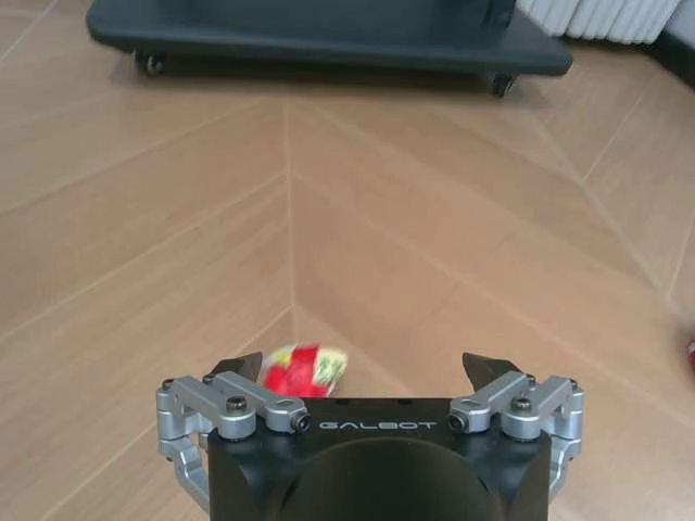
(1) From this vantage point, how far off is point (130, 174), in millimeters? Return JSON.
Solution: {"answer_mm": 460}
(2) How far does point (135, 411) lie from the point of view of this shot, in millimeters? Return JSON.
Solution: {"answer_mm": 295}
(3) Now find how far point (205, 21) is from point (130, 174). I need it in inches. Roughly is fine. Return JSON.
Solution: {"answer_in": 10}
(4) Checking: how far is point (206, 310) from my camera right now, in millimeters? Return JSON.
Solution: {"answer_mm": 357}
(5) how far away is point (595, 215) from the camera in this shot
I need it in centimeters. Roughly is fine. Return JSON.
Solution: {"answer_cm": 52}
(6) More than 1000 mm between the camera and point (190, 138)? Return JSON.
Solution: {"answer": false}
